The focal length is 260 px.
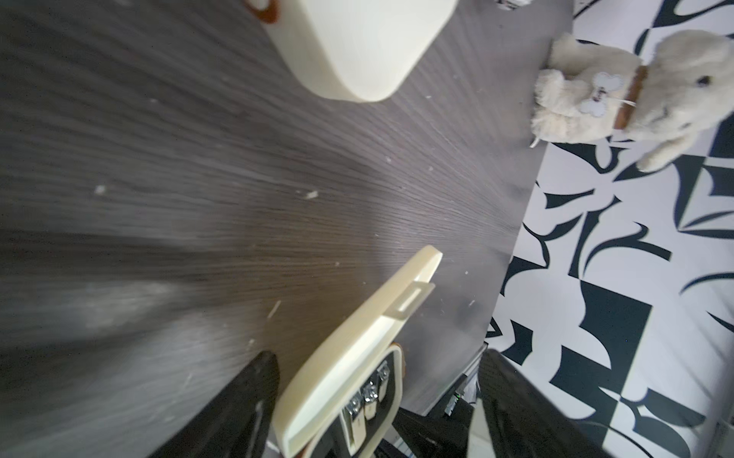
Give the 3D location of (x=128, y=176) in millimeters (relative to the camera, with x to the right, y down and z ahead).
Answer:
(-71, -12, 75)

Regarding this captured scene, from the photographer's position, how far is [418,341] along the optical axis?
301mm

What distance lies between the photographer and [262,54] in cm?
9.4

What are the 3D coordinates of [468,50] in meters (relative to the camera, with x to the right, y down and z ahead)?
(0.078, -0.132, 0.210)

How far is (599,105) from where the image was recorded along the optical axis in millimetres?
373

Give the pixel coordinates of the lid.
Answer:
[358,329]

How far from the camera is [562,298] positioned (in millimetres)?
666

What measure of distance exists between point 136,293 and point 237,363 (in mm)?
56

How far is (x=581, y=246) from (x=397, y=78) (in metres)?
0.766

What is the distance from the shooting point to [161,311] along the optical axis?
0.295 feet

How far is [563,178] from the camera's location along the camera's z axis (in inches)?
27.43

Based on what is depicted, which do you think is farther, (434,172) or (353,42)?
(434,172)

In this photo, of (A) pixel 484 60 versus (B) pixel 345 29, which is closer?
(B) pixel 345 29

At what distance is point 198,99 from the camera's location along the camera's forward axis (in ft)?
0.270

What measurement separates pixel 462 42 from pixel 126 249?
0.771 feet

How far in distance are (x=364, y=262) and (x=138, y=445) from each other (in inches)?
4.97

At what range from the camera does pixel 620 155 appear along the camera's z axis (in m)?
0.636

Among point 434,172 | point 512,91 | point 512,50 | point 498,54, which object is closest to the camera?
point 434,172
